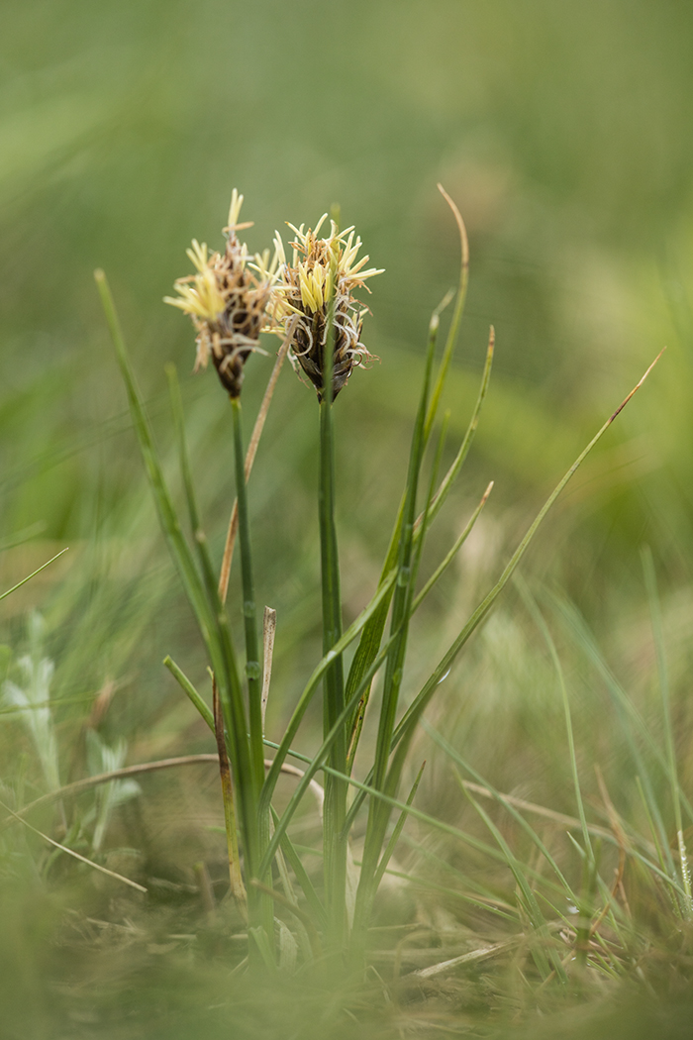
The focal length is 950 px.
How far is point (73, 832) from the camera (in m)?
0.129
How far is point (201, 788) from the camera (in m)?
0.164
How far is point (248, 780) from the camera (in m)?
0.106
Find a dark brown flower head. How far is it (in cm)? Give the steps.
Location: (226, 303)
Endpoints: (232, 396), (234, 188)
Span in the image = sqrt((234 - 232)^2 + (396 - 188)^2) = 208 px
Actual span ≈ 2.3 cm
Distance from the camera = focal length * actual span / span in the image = 950 * 2.3 / 208 = 10.5 cm
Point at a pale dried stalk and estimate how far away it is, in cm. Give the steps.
Location: (267, 657)
Endpoints: (263, 732), (270, 606)
Span in the image = sqrt((270 - 263)^2 + (732 - 606)^2) = 126 px
Actual span ≈ 1.6 cm
Distance from the camera = focal length * actual span / span in the image = 950 * 1.6 / 126 = 12.1 cm
